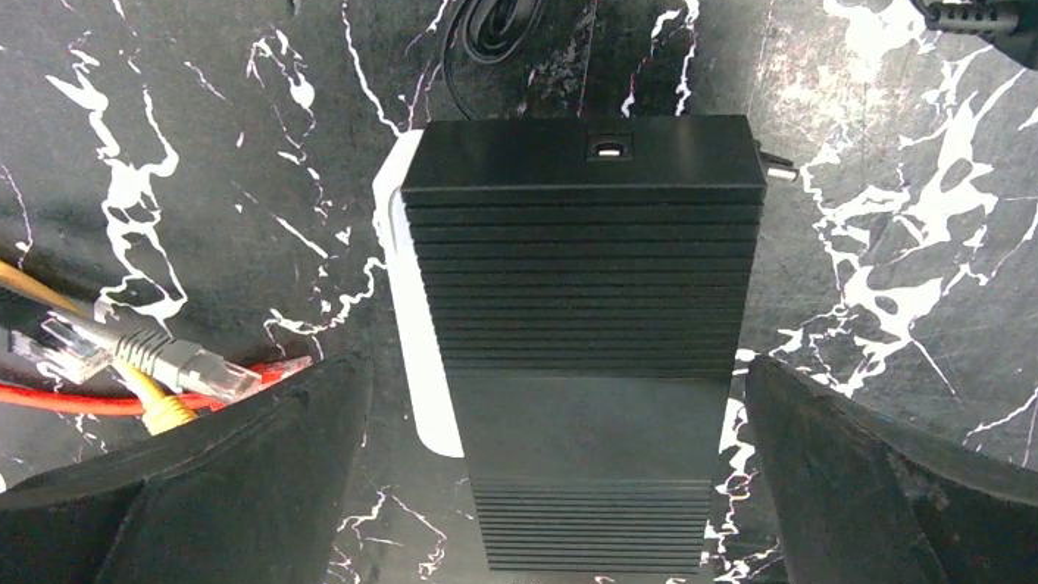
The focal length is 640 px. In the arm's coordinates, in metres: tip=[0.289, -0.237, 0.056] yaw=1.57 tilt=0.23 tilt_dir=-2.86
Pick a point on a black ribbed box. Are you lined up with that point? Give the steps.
Black ribbed box: at (582, 219)
Where the gripper would land: (554, 367)
Offset right in the picture: about 0.006 m
Offset up in the picture: about 0.045 m
Picture right, in the arm's axes = (cos(yaw), sin(yaw)) = (cos(1.57), sin(1.57)) = (0.001, 1.000)
Picture up, in the arm's axes = (-sin(yaw), cos(yaw)) = (-1.000, 0.001)
Move = offset right * picture right + offset up * picture up = 0.006 * (0.001, 1.000) + 0.045 * (-1.000, 0.001) = (-0.045, 0.006) m
Goal = tip + move = (0.289, -0.237) + (-0.045, 0.006) = (0.244, -0.231) m
Distance to move = sqrt((-0.045)^2 + 0.006^2) = 0.045 m
Lined up (within 0.02 m)? 0.045 >= 0.02, so no
